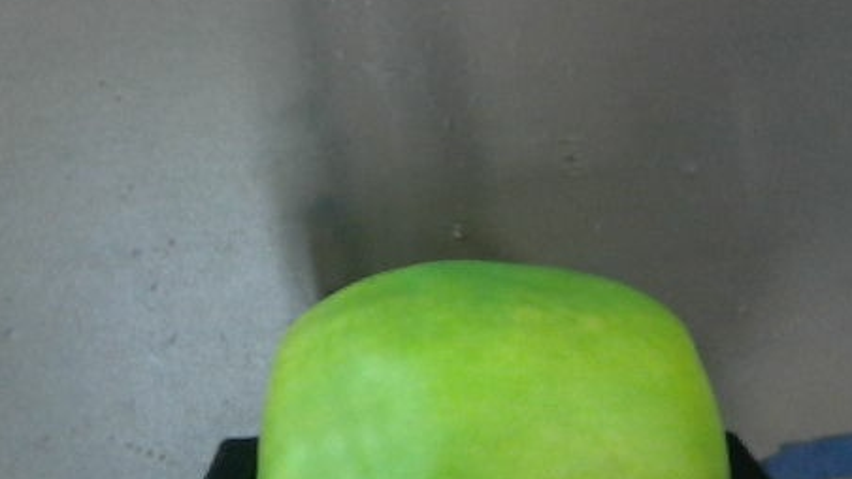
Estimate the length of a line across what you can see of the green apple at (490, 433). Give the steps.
True size ≈ 6.6 cm
Edges: (262, 433), (722, 433)
Size in the image = 722 - 262 = 460 px
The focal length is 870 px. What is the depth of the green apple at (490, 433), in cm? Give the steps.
Distance from the camera = focal length × true size / size in the image = 870 × 6.6 / 460 = 12.5 cm
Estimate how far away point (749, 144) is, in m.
0.168
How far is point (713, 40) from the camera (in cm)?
16.4
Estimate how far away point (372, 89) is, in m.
0.168
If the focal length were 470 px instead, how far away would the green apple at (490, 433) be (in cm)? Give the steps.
Distance from the camera = focal length × true size / size in the image = 470 × 6.6 / 460 = 6.7 cm
